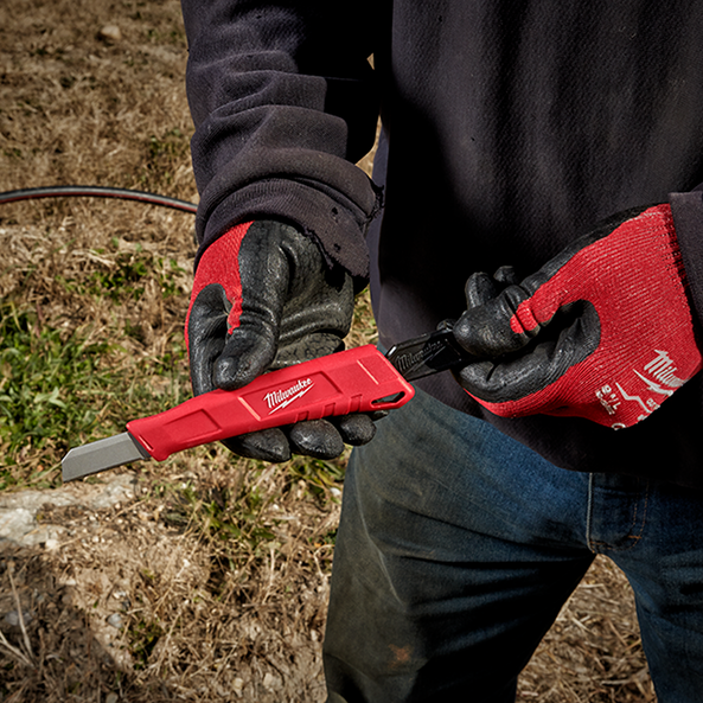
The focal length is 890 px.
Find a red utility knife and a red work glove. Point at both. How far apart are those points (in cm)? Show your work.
Red utility knife: pixel (275, 401), depth ≈ 47.2 cm
Red work glove: pixel (585, 328), depth ≈ 48.6 cm
Gap in the image plane ≈ 17.2 cm
Depth gap = 48.6 - 47.2 = 1.4 cm
Distance = √(gap in the image plane² + depth gap²) = √(17.2² + 1.4²) = 17.3 cm
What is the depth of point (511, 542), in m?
0.563
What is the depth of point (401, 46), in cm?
51.1
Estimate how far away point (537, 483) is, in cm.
55.0
